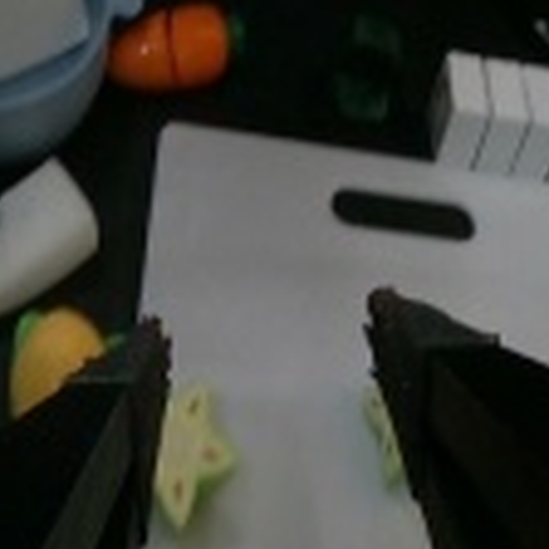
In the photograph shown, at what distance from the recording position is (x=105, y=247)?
40.1 cm

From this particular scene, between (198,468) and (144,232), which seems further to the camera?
(144,232)

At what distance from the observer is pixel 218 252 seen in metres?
0.410

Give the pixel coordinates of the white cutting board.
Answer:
[414, 517]

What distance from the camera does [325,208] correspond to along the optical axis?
43.6 cm

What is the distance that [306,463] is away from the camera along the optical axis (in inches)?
14.28

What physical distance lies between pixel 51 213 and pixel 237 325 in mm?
101

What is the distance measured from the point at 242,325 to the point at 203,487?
7.7 cm

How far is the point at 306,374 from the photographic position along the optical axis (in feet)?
1.263

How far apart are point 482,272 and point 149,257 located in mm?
184

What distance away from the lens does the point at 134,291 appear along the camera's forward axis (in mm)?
391

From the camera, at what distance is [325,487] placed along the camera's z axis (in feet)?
1.178

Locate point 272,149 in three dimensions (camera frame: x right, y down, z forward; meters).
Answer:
(-0.002, -0.055, 0.450)

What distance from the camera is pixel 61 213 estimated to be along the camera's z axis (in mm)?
370

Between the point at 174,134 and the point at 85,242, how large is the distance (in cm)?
8.9

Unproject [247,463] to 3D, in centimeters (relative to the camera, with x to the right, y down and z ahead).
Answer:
(-1.3, 6.5, 35.9)

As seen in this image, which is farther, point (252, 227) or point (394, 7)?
point (394, 7)

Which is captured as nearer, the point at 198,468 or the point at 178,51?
the point at 198,468
